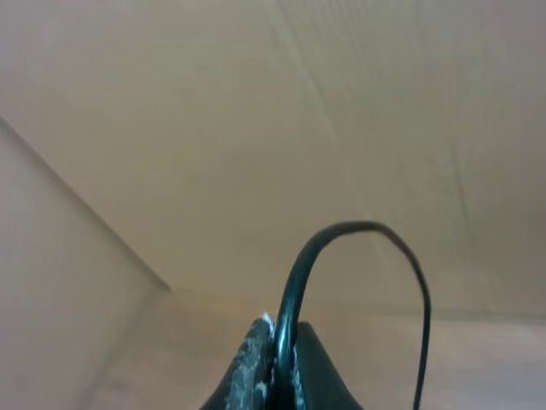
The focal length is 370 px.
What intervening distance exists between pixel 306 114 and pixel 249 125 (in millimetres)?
92

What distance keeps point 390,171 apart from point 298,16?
0.221m

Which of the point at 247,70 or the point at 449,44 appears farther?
the point at 247,70

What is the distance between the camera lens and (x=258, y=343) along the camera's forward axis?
3.06 inches

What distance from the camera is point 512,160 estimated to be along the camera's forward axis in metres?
0.398

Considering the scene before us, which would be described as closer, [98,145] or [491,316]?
[491,316]

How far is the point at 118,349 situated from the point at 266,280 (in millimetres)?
504

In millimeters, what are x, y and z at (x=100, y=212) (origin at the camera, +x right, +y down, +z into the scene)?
(-416, 18, 912)

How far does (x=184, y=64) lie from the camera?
1.586 ft

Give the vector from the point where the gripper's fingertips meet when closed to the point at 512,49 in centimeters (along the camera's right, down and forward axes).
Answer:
(21.4, -17.6, 22.7)

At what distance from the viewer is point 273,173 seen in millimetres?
569

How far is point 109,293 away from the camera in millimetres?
1025

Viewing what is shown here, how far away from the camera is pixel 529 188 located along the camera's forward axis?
41.4 cm

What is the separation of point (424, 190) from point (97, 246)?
2.827ft

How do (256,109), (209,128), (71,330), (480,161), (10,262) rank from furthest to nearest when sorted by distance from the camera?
(71,330)
(10,262)
(209,128)
(256,109)
(480,161)

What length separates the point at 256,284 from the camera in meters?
0.856

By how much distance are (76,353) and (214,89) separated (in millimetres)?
804

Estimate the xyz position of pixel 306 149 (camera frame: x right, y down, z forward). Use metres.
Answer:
(0.047, -0.076, 0.508)

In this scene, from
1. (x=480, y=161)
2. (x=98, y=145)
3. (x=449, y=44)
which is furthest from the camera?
(x=98, y=145)

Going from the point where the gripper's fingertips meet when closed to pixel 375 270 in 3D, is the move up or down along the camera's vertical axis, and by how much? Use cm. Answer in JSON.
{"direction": "down", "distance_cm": 8.0}

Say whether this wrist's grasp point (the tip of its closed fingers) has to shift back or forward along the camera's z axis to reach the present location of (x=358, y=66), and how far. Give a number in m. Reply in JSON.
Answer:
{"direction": "forward", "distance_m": 0.297}

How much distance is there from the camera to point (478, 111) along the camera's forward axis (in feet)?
1.229

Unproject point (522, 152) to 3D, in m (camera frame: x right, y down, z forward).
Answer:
(0.273, -0.058, 0.387)

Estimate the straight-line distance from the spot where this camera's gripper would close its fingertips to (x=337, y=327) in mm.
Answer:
685

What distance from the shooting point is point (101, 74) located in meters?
0.563

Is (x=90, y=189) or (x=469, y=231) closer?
(x=469, y=231)

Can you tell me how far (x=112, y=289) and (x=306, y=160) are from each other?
76.5 centimetres
